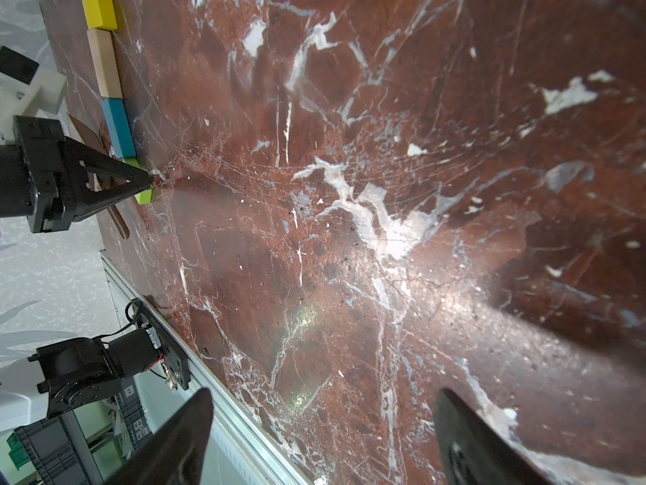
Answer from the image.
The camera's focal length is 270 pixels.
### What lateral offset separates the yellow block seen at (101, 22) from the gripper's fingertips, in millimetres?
223 mm to the left

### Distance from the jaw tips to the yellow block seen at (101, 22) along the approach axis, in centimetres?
26.9 cm

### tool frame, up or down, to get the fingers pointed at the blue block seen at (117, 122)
up

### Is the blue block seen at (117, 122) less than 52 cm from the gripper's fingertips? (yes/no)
yes

